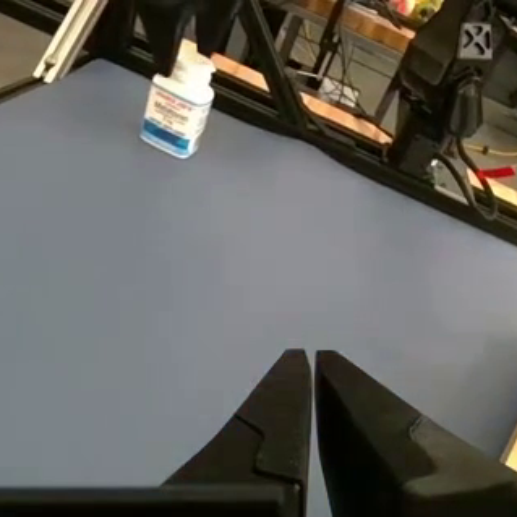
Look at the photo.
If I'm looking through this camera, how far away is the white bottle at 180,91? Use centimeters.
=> Somewhere near 44.3 centimeters.
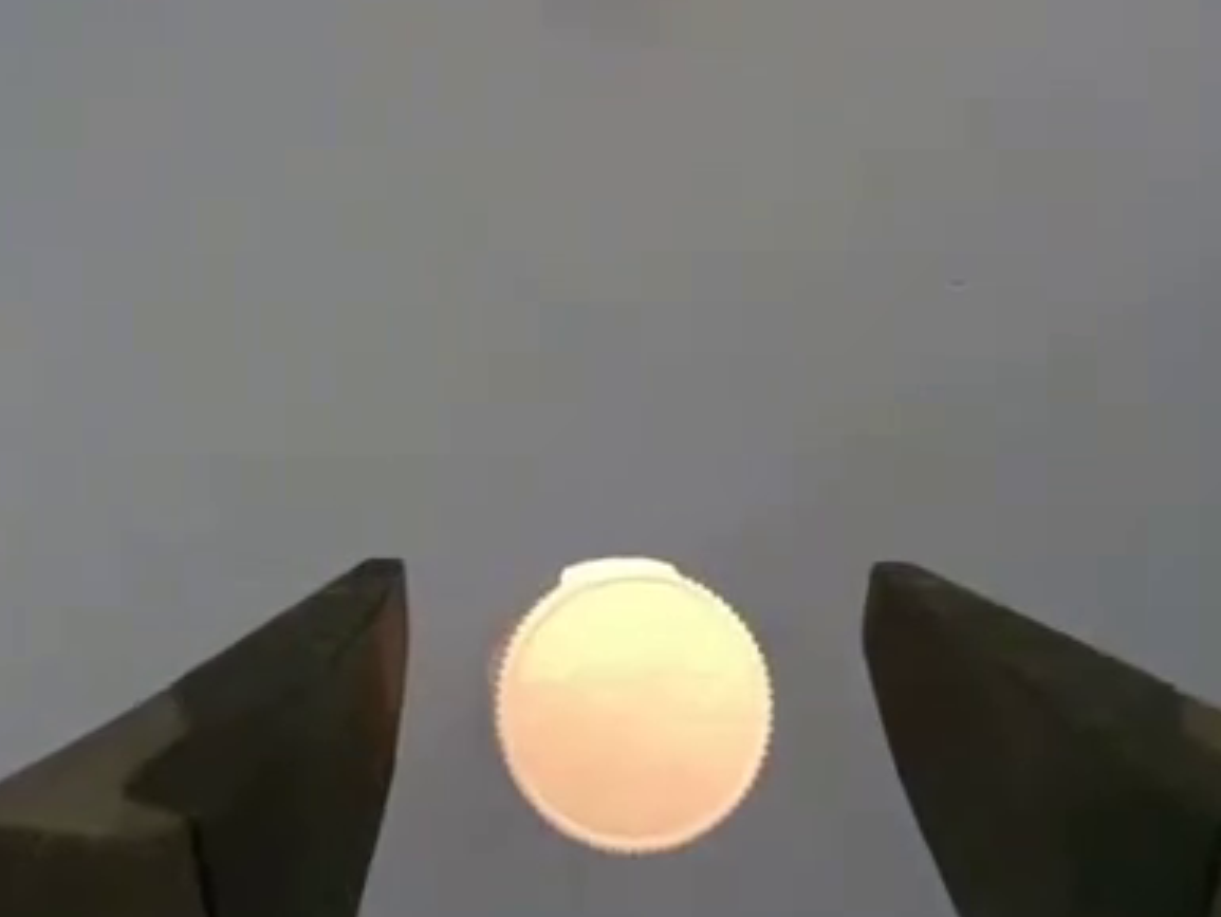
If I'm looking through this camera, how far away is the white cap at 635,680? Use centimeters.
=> Somewhere near 9.6 centimeters.
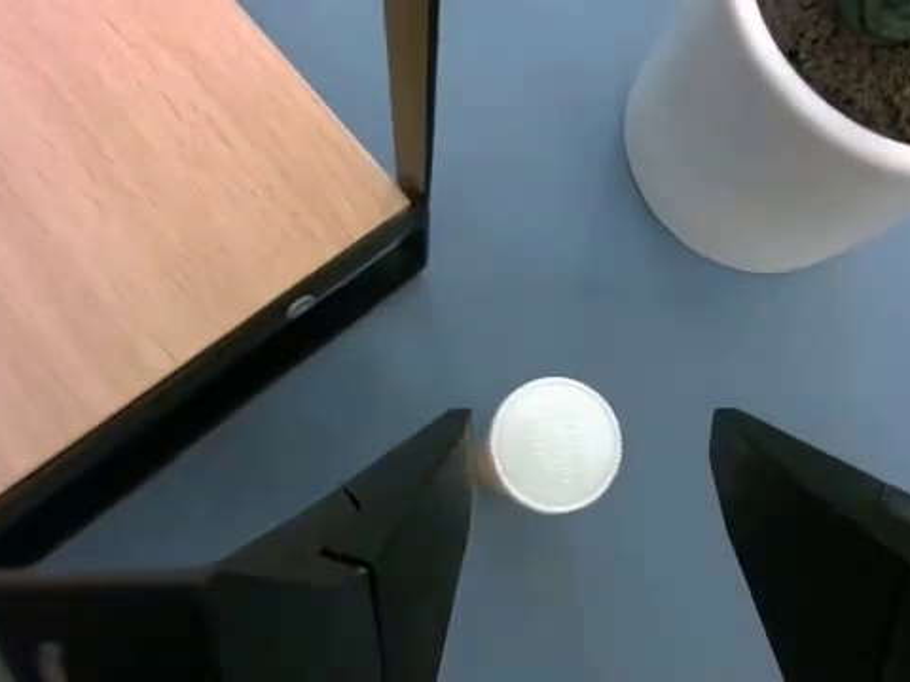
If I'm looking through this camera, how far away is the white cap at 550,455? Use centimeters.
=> Somewhere near 12.0 centimeters.
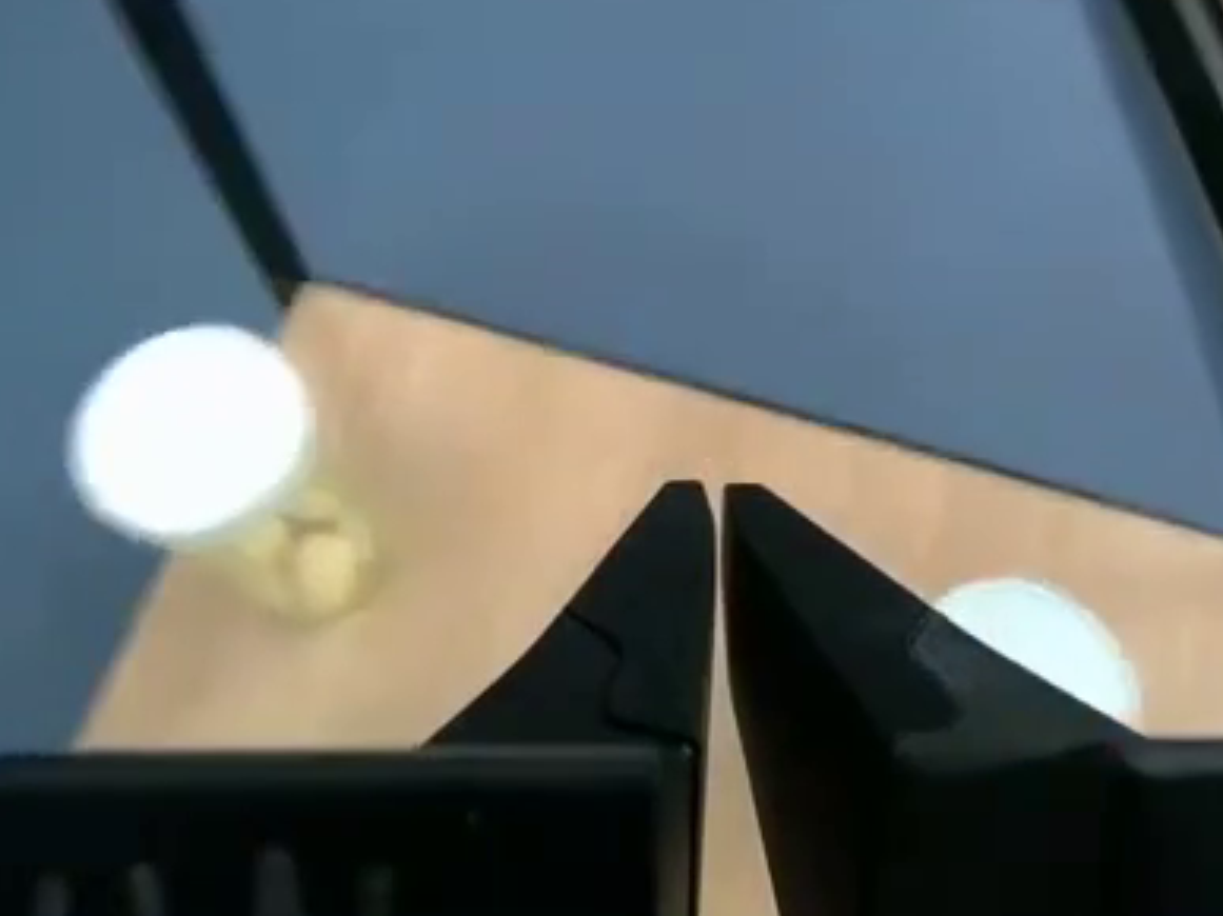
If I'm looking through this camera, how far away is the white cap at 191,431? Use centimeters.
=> Somewhere near 11.9 centimeters.
